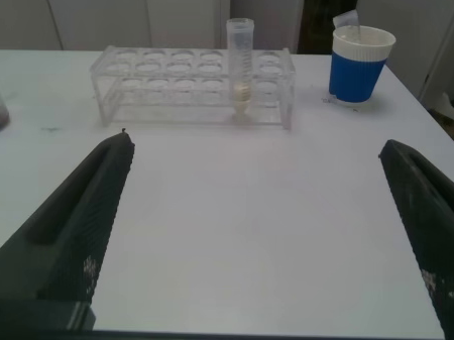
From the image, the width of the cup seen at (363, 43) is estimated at 6.3 cm.
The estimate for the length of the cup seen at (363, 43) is 10.1 cm.
